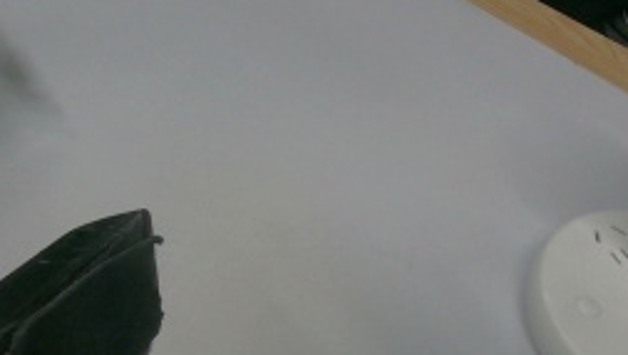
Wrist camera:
As far as I can tell, the surface at (505,202) is 32cm from the camera.
The photo places the surface at (529,299) at a depth of 25cm.
From the surface at (572,112) to the surface at (408,179) it is 15cm.
